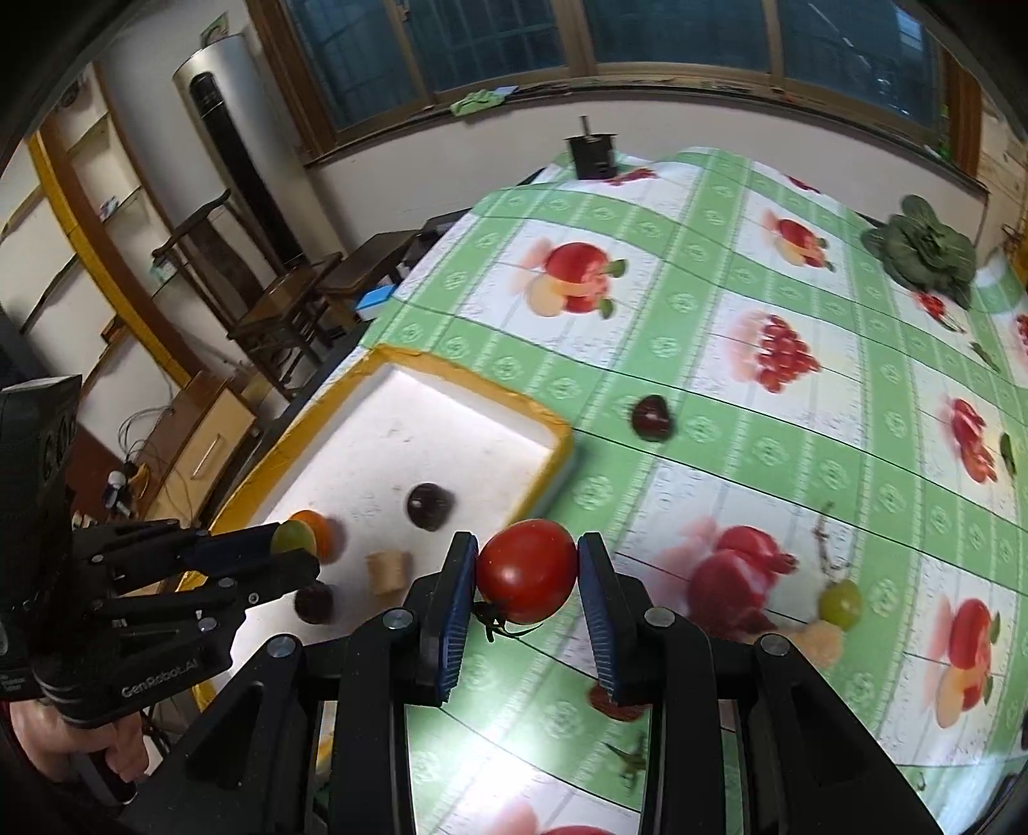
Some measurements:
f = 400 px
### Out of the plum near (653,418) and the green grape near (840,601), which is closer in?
the green grape

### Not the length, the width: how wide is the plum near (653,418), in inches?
approx. 1.1 in

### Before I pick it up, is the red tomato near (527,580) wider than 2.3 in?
no

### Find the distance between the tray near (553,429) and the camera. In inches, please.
approx. 8.7 in

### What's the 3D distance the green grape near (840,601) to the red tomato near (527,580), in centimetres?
approx. 17.1 cm

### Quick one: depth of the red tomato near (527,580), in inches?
approx. 4.2 in

